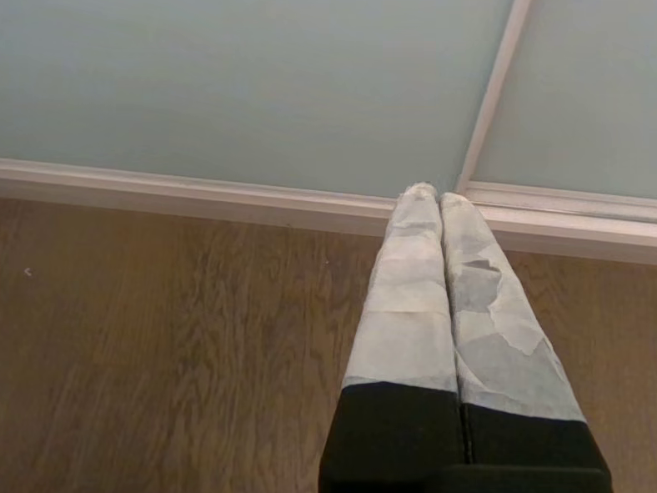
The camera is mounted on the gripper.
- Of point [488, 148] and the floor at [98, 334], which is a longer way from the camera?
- The floor at [98, 334] is the farther one.
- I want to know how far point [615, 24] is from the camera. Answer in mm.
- Approximately 416 millimetres.
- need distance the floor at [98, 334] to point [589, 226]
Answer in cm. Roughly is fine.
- I'd say 69 centimetres.
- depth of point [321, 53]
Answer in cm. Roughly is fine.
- Approximately 50 centimetres.
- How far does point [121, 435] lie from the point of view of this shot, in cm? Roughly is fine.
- That's 70 centimetres.
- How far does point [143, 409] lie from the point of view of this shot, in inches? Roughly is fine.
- That's 28 inches.
